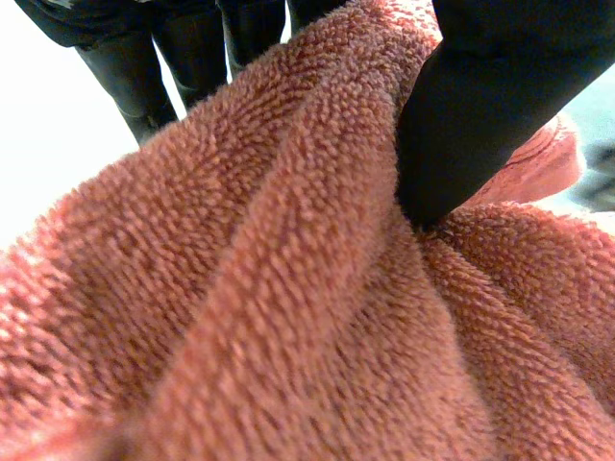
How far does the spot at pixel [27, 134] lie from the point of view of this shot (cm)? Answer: 53.4 centimeters
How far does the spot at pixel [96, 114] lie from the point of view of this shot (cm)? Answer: 57.8 centimeters
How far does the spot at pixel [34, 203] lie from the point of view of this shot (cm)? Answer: 51.5 centimeters
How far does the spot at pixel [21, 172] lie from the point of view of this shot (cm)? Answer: 51.9 centimeters
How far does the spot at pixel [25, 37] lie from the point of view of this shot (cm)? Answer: 56.6 centimeters
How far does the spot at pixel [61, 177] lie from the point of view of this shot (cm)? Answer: 53.7 centimeters
